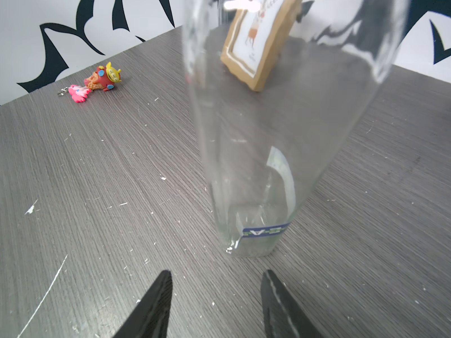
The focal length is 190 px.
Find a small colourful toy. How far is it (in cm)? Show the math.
Location: (104, 78)
Edges: (92, 90), (115, 69)
Size in pixels = √((115 − 92)² + (90 − 69)²) = 31 px
True size ≈ 6.7 cm
Depth = focal length × true size / size in pixels = 190 × 6.7 / 31 = 41.1 cm
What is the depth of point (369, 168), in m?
0.23
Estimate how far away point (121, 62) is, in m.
0.48
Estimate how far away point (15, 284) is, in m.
0.20
